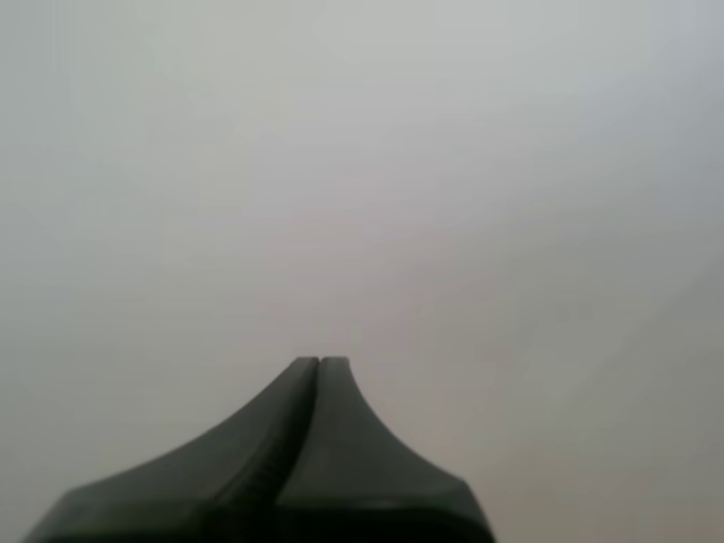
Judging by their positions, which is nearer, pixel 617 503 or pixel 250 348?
pixel 250 348

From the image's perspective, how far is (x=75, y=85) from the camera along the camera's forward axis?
15.26 inches

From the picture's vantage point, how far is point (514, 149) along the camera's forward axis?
419 mm

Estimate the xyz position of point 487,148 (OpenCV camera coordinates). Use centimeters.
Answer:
(11.1, -11.6, 41.8)

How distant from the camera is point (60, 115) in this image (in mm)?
392

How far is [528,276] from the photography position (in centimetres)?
45.2

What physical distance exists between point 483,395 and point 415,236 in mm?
194

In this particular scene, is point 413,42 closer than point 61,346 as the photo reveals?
Yes

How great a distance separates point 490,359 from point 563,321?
8.7cm

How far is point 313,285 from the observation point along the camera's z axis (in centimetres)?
44.1

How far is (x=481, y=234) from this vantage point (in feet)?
1.438

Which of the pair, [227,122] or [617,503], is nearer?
[227,122]

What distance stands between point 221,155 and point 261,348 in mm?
196

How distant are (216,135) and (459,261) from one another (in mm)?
262

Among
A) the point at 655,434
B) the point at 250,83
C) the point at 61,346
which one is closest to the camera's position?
the point at 250,83

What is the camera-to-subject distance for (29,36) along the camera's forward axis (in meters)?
0.378

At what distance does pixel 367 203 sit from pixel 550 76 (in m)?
0.207

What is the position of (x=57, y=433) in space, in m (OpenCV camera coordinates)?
(-0.336, 0.176, 0.468)

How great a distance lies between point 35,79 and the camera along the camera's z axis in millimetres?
385

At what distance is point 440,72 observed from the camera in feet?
1.314

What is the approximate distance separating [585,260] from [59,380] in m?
0.559

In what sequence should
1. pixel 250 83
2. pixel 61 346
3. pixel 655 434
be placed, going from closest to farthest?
pixel 250 83 → pixel 61 346 → pixel 655 434

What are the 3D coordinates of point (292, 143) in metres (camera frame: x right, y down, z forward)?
(-0.072, -0.118, 0.407)
